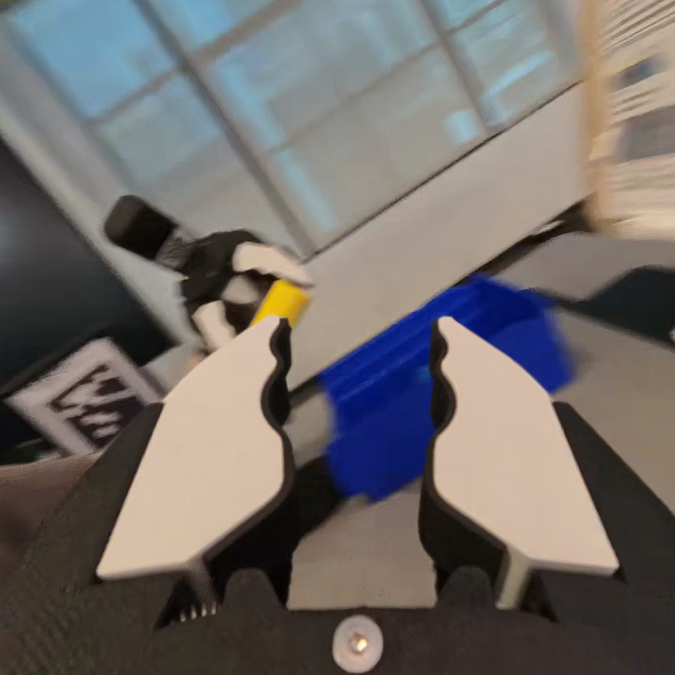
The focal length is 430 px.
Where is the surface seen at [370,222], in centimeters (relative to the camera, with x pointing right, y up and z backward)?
(24.3, 77.8, -296.1)

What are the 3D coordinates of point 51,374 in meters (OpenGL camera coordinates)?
(-0.590, -0.081, -0.942)

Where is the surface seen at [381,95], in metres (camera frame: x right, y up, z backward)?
(0.308, 1.586, -2.851)

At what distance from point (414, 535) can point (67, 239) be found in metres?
1.408

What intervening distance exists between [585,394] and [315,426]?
450mm

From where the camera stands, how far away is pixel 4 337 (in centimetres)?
141.7

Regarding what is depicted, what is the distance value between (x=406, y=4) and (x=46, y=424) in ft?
10.172

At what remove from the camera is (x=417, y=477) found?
1.583ft

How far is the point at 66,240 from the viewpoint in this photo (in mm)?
1387

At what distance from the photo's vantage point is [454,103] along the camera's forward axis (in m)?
2.894

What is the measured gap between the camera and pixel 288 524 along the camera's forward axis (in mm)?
76

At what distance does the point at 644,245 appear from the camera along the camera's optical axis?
1.980ft

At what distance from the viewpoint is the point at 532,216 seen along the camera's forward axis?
303.9cm

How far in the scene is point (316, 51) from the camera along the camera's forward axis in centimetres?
276.1

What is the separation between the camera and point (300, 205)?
2.957 metres

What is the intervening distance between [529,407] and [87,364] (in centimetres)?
107.0
